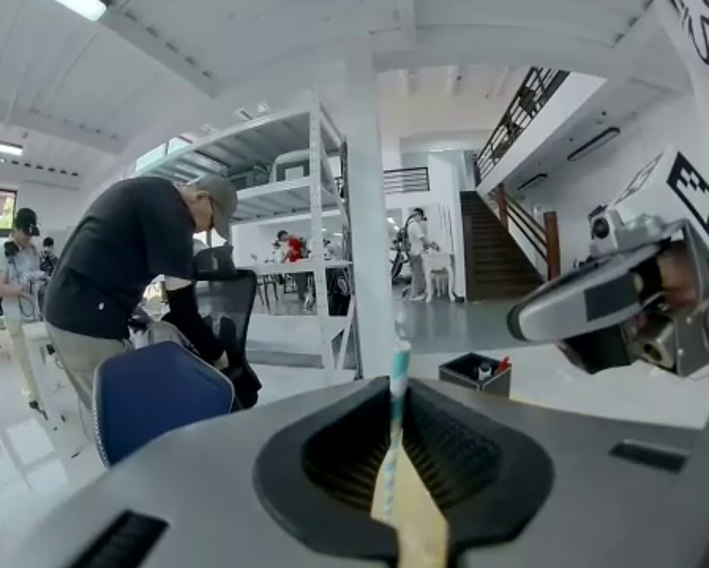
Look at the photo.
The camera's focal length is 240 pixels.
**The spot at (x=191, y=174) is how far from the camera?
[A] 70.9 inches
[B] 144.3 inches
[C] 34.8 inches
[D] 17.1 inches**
A

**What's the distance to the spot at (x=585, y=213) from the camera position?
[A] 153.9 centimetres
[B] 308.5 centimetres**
B

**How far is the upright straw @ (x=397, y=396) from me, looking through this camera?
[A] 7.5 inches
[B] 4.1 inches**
B

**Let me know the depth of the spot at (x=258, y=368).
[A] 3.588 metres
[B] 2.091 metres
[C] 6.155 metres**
B

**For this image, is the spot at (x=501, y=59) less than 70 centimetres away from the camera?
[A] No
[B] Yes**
A

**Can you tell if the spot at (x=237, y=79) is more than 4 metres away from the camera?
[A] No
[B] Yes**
A

